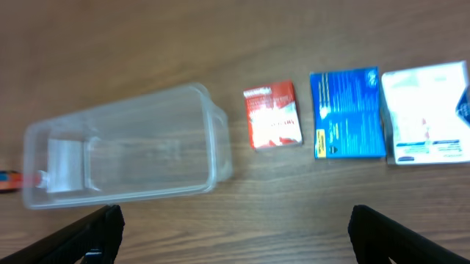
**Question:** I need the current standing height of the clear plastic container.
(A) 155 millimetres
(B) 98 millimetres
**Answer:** B

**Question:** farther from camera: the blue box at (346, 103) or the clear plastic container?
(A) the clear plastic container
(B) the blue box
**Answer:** A

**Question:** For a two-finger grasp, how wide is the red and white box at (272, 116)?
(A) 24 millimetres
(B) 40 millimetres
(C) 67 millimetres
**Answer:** C

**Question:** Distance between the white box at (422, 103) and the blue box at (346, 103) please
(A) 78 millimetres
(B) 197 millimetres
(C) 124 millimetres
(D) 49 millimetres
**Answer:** A

